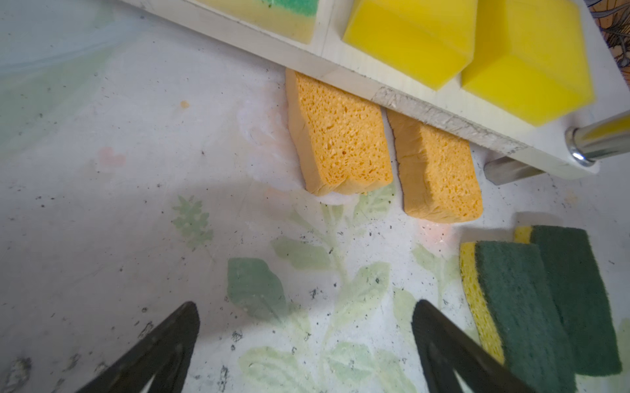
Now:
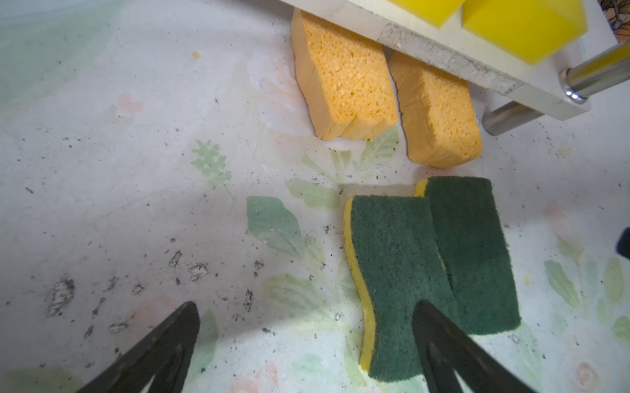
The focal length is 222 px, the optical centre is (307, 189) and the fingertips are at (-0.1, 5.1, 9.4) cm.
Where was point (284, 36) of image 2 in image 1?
[278, 82]
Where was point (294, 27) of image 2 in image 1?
[288, 75]
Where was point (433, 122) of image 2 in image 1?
[431, 181]
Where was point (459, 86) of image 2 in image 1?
[459, 140]
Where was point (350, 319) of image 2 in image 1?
out of view
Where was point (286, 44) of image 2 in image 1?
[279, 91]
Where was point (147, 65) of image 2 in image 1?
[132, 116]
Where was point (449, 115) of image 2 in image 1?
[448, 171]
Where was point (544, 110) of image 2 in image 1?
[548, 170]
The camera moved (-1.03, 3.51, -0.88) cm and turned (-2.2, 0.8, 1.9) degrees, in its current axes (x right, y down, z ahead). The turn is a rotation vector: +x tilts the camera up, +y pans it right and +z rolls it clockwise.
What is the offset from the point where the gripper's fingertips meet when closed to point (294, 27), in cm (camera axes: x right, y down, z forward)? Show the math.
Same point in image 1: (288, 75)
Lens distortion: small
Corrected for the turn = (288, 75) rotated by (2.2, -0.8, -1.9) degrees = (280, 65)
Disparity in y = 65 - 27 = 38 px
Pixels from centre = 65 - 189 = -124 px
Depth = (focal length × move down - pixels from centre × move ahead) / disparity = (222 × 3.51 - (-124) × (-0.88)) / 38 = (779.22 - 109.12) / 38 = 670.1 / 38 = 17.6 cm
Right of the camera ≈ -1.0 cm
Down from the camera ≈ -12.1 cm
Offset = (right, down, depth) - fingertips = (-1.0, -12.1, 17.6) - (-0.1, 5.1, 9.4) = (-0.9, -17.2, 8.2) cm
Would the fingertips close on that exact spot? no
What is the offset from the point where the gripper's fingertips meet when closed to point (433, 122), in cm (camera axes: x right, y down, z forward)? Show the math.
Same point in image 1: (431, 181)
Lens distortion: small, but non-square pixels can throw off triangulation
Depth ≈ 18.0 cm
Right of the camera ≈ 10.3 cm
Down from the camera ≈ -5.1 cm
Offset = (right, down, depth) - fingertips = (10.3, -5.1, 18.0) - (-0.1, 5.1, 9.4) = (10.4, -10.2, 8.6) cm
Would the fingertips close on that exact spot? no
